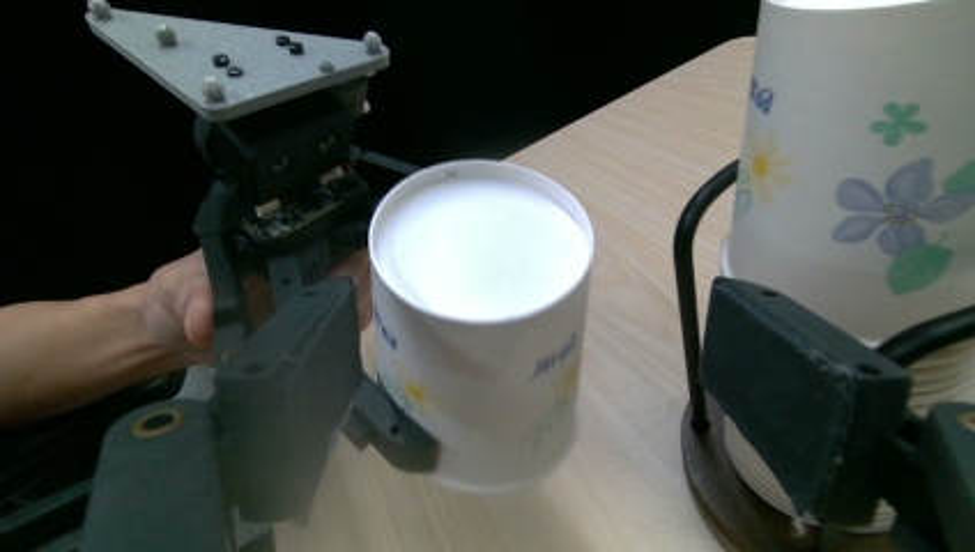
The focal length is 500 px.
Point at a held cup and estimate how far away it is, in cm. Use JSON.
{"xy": [481, 320], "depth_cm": 10.3}
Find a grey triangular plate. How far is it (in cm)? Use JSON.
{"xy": [238, 54], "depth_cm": 15.1}
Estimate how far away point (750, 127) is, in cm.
12.9
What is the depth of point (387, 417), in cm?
14.0
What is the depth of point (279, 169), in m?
0.168
